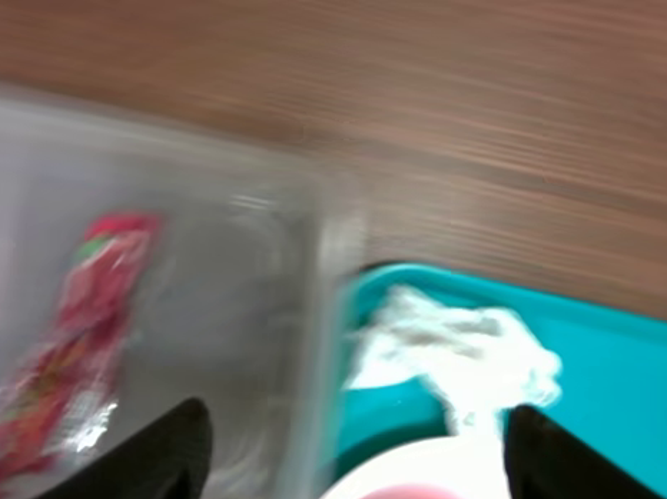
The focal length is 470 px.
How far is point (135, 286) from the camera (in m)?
0.247
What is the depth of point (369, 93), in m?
0.260
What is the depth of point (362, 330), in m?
0.262
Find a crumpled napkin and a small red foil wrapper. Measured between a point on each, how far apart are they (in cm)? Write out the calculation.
Crumpled napkin: at (458, 351), depth ≈ 25.0 cm
Small red foil wrapper: at (59, 356), depth ≈ 24.1 cm
Gap in the image plane ≈ 21.1 cm
Depth gap = 25.0 - 24.1 = 0.9 cm
Straight-line distance = sqrt(gap in the image plane^2 + depth gap^2) = sqrt(21.1^2 + 0.9^2) = 21.1 cm
